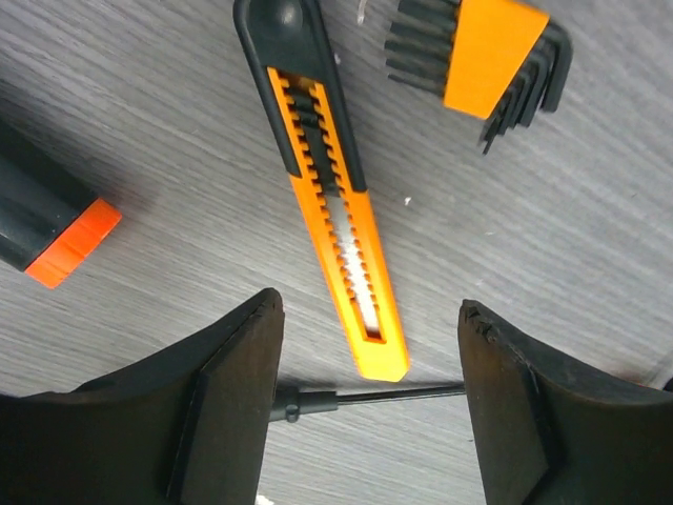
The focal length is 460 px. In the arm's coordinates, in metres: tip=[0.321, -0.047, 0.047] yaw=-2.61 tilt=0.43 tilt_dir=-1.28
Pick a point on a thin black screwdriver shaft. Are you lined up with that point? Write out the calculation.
Thin black screwdriver shaft: at (375, 398)
Where the gripper would land: (362, 272)
Error right in the picture ≈ 0.006 m
Error up in the picture ≈ -0.071 m
Picture right, in the arm's axes = (cos(yaw), sin(yaw)) = (cos(-2.61), sin(-2.61)) = (-0.862, -0.507)
Picture up, in the arm's axes = (-sin(yaw), cos(yaw)) = (0.507, -0.862)
Move = error right × picture right + error up × picture up = 0.006 × (-0.862, -0.507) + (-0.071) × (0.507, -0.862) = (-0.041, 0.058) m
New position = tip + move = (0.321, -0.047) + (-0.041, 0.058) = (0.280, 0.011) m
Distance to move = √((-0.041)² + 0.058²) = 0.071 m
Lined up (within 0.02 m)? 0.071 ≥ 0.02, so no
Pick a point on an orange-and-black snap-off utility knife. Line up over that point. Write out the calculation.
Orange-and-black snap-off utility knife: at (339, 221)
Where the gripper would land: (362, 272)
Error right in the picture ≈ -0.008 m
Error up in the picture ≈ 0.021 m
Picture right, in the arm's axes = (cos(yaw), sin(yaw)) = (cos(-2.61), sin(-2.61)) = (-0.862, -0.507)
Picture up, in the arm's axes = (-sin(yaw), cos(yaw)) = (0.507, -0.862)
Move = error right × picture right + error up × picture up = -0.008 × (-0.862, -0.507) + 0.021 × (0.507, -0.862) = (0.018, -0.014) m
New position = tip + move = (0.321, -0.047) + (0.018, -0.014) = (0.339, -0.061) m
Distance to move = √(0.018² + (-0.014)²) = 0.023 m
Lined up before moving (within 0.02 m)? 0.023 ≥ 0.02, so no
